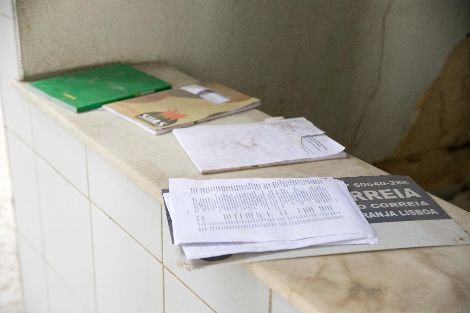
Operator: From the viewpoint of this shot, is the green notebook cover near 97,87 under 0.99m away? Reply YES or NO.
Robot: NO
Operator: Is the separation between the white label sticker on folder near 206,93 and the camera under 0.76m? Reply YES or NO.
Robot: NO
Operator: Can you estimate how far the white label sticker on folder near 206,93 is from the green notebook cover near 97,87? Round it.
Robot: 0.2m
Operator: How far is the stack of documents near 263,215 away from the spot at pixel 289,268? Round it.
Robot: 0.1m
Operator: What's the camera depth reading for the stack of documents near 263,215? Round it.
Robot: 1.0m
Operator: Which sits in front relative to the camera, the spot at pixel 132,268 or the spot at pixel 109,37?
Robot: the spot at pixel 132,268
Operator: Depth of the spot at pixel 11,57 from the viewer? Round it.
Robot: 1.4m
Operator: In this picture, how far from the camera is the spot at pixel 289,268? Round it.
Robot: 0.9m
